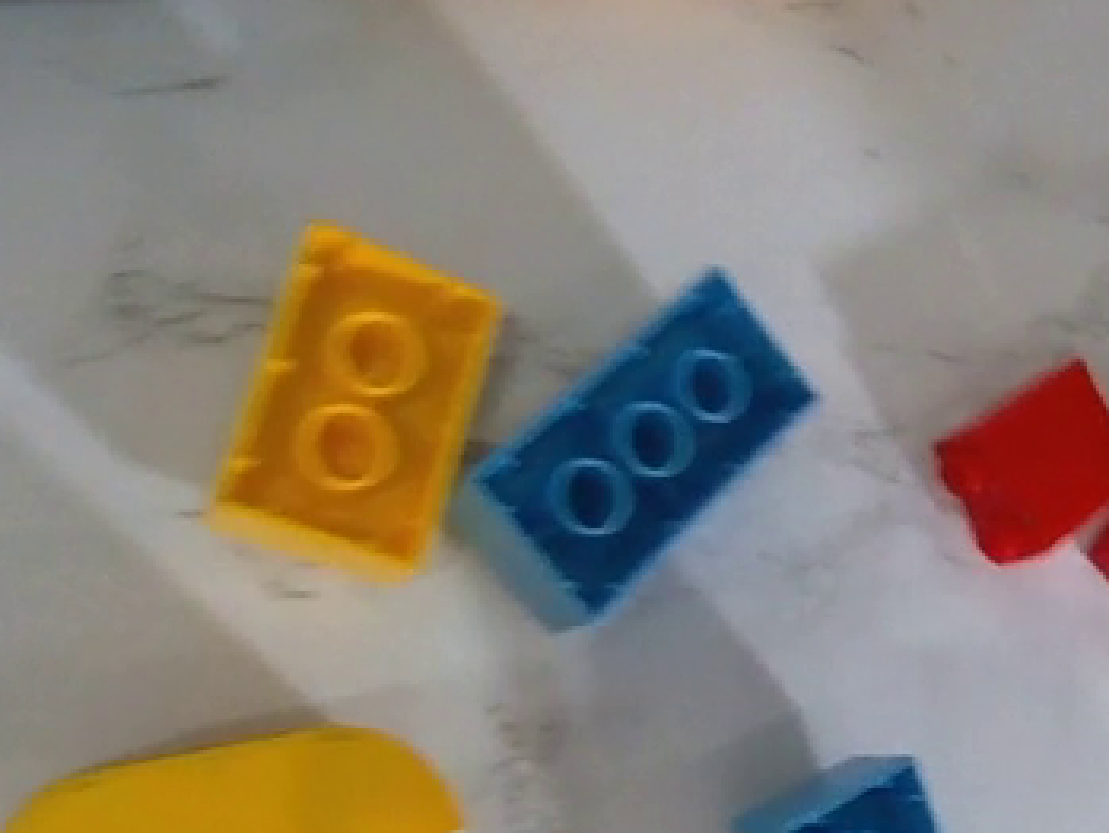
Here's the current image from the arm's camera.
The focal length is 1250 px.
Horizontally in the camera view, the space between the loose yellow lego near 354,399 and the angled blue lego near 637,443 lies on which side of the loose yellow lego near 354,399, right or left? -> Right.
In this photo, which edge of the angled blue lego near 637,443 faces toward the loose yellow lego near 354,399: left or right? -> Left.
